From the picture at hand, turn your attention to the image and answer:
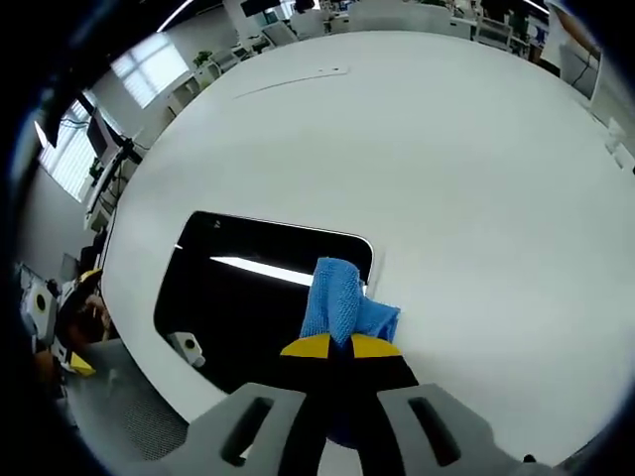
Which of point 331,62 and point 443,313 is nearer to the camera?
point 443,313

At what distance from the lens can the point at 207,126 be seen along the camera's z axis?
0.365m

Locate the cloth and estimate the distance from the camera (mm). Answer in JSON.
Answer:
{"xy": [343, 305], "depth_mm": 107}

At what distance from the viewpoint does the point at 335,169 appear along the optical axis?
7.88 inches

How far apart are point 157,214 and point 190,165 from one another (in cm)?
10.9

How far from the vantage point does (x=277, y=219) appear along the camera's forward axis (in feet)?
0.617

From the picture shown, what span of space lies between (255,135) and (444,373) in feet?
1.181

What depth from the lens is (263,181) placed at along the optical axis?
0.220m

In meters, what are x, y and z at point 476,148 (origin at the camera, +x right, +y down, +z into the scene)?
(0.167, -0.105, 0.174)

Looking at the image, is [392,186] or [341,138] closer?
[392,186]

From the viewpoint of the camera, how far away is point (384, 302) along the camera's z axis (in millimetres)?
136

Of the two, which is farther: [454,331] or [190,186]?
[190,186]

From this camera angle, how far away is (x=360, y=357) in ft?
0.267

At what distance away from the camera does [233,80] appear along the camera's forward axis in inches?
20.96

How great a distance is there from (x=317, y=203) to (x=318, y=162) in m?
0.056

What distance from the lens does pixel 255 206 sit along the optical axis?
8.04 inches

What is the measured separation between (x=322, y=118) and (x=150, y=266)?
1.083 feet

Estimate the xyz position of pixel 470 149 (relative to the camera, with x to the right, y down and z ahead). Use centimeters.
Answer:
(15.7, -10.2, 17.5)
